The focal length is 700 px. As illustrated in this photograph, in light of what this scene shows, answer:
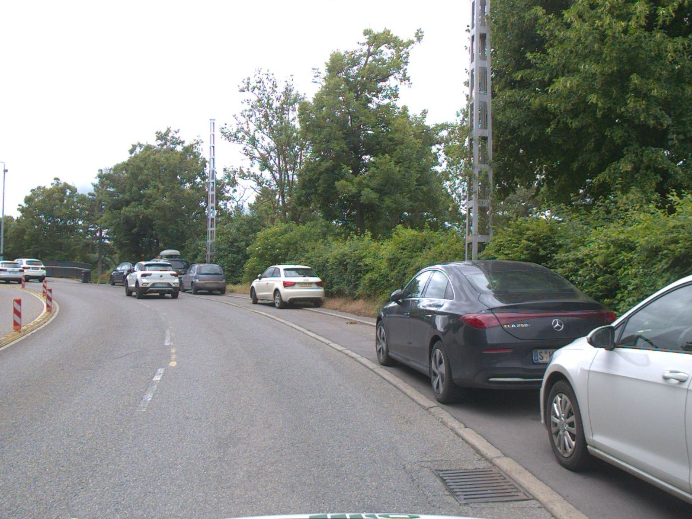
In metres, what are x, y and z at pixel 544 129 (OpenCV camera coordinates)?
(3.98, -2.50, 14.14)

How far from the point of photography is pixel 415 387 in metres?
8.45

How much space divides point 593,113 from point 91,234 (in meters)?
63.5

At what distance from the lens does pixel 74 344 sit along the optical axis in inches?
518

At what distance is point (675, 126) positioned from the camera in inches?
459

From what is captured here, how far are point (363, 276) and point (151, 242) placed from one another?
29550 mm

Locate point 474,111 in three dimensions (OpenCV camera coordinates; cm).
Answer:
(259, -286, 1417)

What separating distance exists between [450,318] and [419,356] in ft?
4.31

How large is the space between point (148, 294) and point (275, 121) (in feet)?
58.0

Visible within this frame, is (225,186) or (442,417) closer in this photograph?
(442,417)

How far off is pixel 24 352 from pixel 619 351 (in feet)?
34.4

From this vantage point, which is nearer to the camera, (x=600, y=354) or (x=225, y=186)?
(x=600, y=354)

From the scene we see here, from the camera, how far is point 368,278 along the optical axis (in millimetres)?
20645

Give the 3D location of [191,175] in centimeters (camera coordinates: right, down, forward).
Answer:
(-935, -481, 4192)

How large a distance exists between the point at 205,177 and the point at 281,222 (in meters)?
10.8

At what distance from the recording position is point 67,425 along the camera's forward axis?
654 cm

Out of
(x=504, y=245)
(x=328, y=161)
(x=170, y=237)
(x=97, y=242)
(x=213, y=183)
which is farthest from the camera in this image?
(x=97, y=242)

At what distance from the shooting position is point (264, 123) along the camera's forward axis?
1846 inches

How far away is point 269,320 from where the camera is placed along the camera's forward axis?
19.1 m

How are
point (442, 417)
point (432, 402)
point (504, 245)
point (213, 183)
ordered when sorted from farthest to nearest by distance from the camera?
point (213, 183), point (504, 245), point (432, 402), point (442, 417)

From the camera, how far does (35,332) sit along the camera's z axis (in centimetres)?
1512

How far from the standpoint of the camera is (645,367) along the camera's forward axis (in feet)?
13.7

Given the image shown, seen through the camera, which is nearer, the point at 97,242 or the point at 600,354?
the point at 600,354
